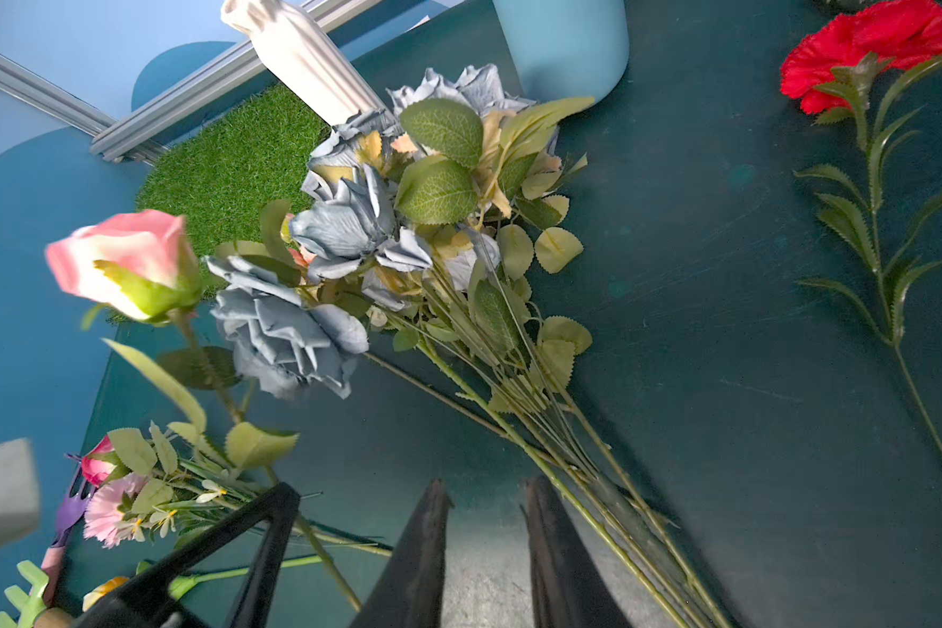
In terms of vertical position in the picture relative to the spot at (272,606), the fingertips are further up.
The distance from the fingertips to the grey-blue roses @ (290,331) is 5.7 inches.
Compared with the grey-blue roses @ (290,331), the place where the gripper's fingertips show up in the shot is lower.
